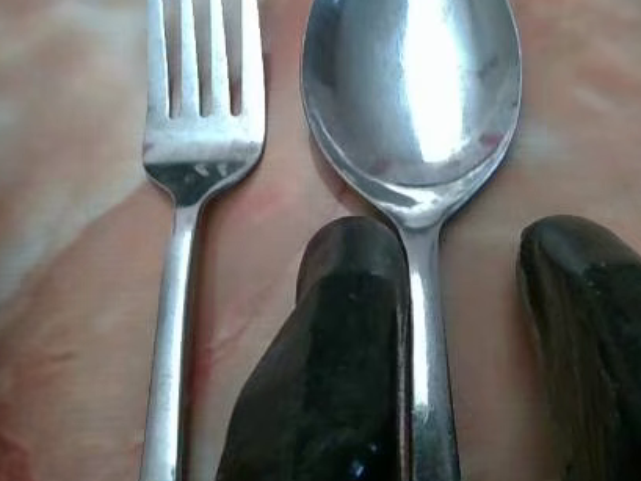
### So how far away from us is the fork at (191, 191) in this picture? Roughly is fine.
roughly 0.12 metres

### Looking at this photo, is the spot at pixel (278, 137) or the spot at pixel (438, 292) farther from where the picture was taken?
the spot at pixel (278, 137)

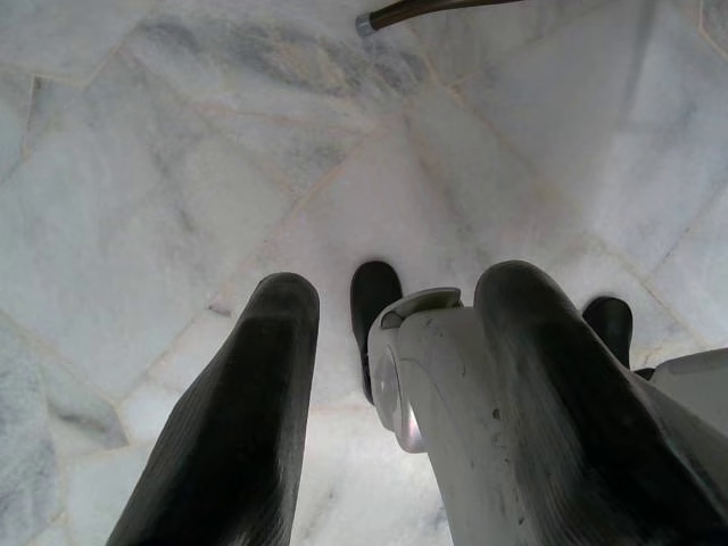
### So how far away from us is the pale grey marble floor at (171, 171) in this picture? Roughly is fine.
roughly 0.63 metres

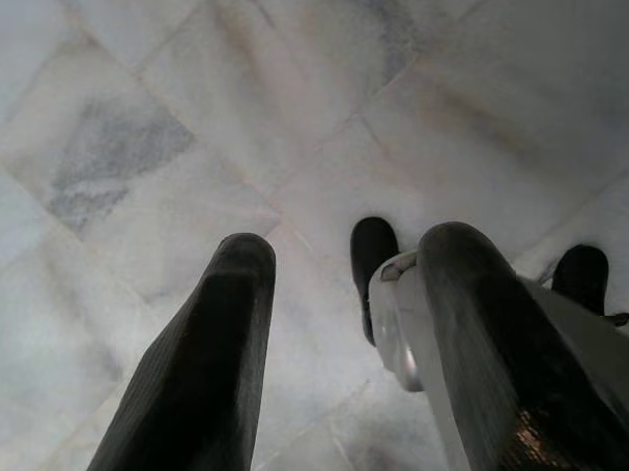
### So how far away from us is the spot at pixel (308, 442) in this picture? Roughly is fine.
roughly 0.67 metres

